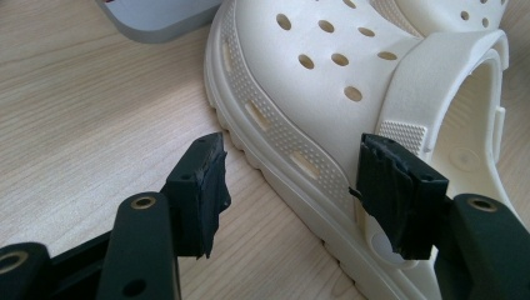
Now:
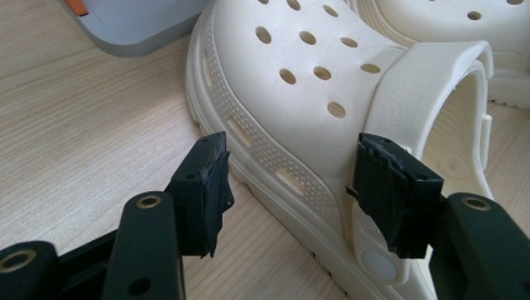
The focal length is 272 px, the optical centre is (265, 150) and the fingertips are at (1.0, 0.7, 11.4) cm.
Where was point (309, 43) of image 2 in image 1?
[327, 31]
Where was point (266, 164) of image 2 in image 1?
[281, 148]
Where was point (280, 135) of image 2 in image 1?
[297, 118]
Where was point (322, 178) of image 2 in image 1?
[337, 160]
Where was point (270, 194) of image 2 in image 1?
[283, 179]
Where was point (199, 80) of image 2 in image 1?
[218, 66]
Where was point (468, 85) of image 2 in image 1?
[482, 75]
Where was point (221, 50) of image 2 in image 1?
[242, 36]
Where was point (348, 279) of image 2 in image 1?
[357, 265]
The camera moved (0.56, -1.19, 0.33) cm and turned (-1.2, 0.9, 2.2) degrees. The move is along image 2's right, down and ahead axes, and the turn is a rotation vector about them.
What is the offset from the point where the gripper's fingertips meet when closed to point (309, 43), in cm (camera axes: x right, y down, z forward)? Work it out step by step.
In image 1: (327, 31)
Lens distortion: small
Without the rotation = (327, 31) rotated by (1.2, -0.9, -2.2) degrees = (318, 22)
Parallax in y = 22 - 43 = -21 px
Pixels from centre = 22 - 150 = -128 px
Depth = (focal length * move down - pixels from centre * move ahead) / parallax = (272 * (-1.19) - (-128) * 0.33) / (-21) = (-323.68 - (-42.24)) / (-21) = -281.44 / (-21) = 13.4 cm
Right of the camera = (x - centre x) * depth / focal length = (309 - 265) * 13.4 / 272 = 2.2 cm
Down from the camera = (y - centre y) * depth / focal length = (43 - 150) * 13.4 / 272 = -5.3 cm
From the fingertips = (right, down, depth) - fingertips = (2.2, -5.3, 13.4) - (1.0, 0.7, 11.4) = (1.2, -6.0, 2.0) cm
If I closed now, would that point be between the fingertips? no
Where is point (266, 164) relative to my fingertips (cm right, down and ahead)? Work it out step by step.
In image 1: (281, 148)
Lens distortion: small
Without the rotation = (281, 148) rotated by (1.2, -0.9, -2.2) degrees = (277, 142)
Parallax in y = 142 - 164 = -22 px
Pixels from centre = 142 - 150 = -8 px
Depth = (focal length * move down - pixels from centre * move ahead) / parallax = (272 * (-1.19) - (-8) * 0.33) / (-22) = (-323.68 - (-2.64)) / (-22) = -321.04 / (-22) = 14.6 cm
Right of the camera = (x - centre x) * depth / focal length = (266 - 265) * 14.6 / 272 = 0.1 cm
Down from the camera = (y - centre y) * depth / focal length = (164 - 150) * 14.6 / 272 = 0.8 cm
From the fingertips = (right, down, depth) - fingertips = (0.1, 0.8, 14.6) - (1.0, 0.7, 11.4) = (-0.9, 0.1, 3.2) cm
If I closed now, would that point be between the fingertips? no
